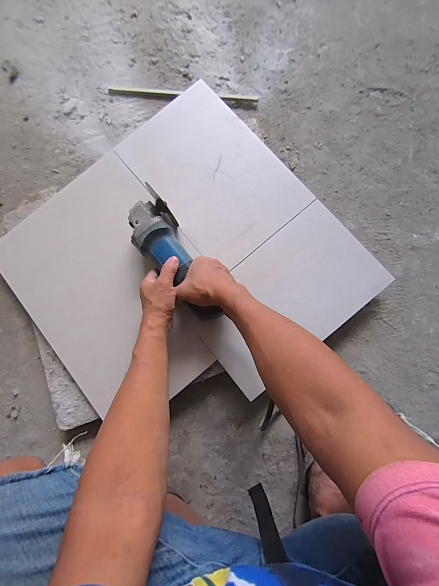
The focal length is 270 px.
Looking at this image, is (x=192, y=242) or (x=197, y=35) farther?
(x=197, y=35)

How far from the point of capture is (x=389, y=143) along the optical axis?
0.576 metres

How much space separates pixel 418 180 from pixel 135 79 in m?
0.674

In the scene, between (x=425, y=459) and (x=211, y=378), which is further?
(x=211, y=378)

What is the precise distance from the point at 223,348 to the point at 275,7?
0.783 meters

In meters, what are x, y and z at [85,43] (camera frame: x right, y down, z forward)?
(-0.320, -0.596, 0.647)

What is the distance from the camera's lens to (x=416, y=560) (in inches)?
5.99

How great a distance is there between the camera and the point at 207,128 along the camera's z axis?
0.568 meters

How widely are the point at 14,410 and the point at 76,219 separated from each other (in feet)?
1.389

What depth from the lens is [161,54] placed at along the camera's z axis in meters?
0.637

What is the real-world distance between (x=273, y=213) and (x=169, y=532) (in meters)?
0.525

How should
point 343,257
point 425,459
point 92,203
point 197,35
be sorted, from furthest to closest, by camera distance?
point 197,35, point 92,203, point 343,257, point 425,459

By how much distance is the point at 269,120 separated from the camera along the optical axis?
608 mm

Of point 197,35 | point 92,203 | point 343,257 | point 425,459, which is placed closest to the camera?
point 425,459

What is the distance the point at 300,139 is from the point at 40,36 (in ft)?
2.217

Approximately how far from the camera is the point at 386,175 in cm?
57.1

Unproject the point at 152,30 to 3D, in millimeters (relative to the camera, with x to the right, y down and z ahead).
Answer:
(-160, -623, 642)

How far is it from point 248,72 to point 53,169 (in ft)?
1.641

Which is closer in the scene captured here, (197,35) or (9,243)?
(9,243)

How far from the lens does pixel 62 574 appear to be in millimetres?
206

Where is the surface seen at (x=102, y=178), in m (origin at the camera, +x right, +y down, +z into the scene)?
(-0.247, -0.240, 0.570)

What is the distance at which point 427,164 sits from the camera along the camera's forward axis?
0.567 m

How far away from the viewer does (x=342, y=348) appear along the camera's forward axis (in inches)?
21.51
